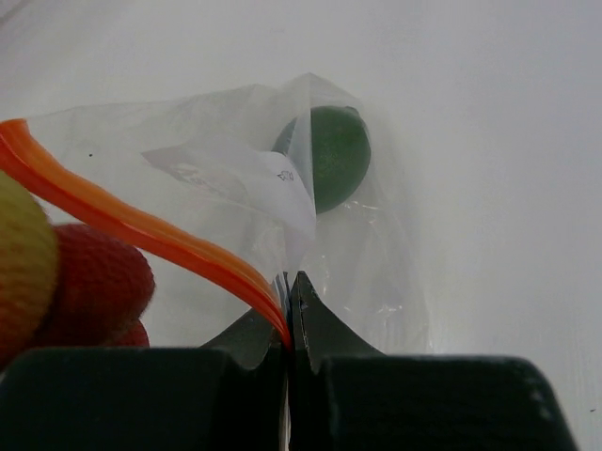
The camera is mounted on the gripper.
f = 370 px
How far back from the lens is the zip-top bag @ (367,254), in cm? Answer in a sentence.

The zip-top bag @ (367,254) has a depth from the camera of 28.8 cm.

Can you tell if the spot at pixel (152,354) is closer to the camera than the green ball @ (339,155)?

Yes

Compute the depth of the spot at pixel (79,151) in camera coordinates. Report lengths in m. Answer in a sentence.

The spot at pixel (79,151) appears at a camera distance of 0.310 m.

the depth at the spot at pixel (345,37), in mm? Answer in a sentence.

The camera sees the spot at pixel (345,37) at a depth of 331 mm.

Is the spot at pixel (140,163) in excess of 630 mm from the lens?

No

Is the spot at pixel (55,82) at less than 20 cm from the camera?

No

